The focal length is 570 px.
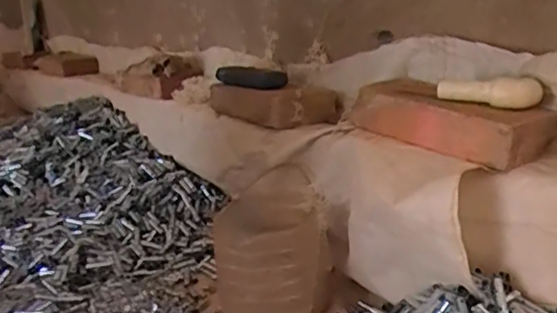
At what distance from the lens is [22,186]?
1284 mm

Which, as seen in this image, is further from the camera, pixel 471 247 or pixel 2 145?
pixel 2 145

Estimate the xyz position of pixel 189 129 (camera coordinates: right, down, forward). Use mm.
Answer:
(-186, -56, 1195)

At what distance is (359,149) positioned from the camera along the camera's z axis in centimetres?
74.7

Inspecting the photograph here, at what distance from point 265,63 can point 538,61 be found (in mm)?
568

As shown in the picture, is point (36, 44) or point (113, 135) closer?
point (113, 135)

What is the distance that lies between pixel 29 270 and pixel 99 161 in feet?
1.237

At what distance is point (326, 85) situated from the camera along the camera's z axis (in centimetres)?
96.4

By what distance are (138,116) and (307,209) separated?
0.712 meters

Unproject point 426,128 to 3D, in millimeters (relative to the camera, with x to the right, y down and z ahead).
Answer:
(176, -34, 685)

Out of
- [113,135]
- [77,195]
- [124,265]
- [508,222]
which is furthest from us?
[113,135]

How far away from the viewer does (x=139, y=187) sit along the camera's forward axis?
47.45 inches

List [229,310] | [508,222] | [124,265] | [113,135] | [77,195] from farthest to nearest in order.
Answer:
[113,135]
[77,195]
[124,265]
[229,310]
[508,222]

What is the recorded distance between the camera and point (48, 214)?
120.2 centimetres

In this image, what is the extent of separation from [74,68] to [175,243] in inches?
37.79

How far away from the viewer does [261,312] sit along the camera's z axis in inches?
31.83

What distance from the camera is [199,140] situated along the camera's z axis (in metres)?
1.175

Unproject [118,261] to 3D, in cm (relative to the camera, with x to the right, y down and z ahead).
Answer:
(-28.7, 18.8, 102.4)

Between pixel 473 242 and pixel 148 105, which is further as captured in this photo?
pixel 148 105

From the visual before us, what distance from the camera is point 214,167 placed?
1.156 m

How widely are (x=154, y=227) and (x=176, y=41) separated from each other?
0.505 metres

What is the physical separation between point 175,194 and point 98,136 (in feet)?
1.049

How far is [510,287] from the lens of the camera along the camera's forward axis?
0.638 m
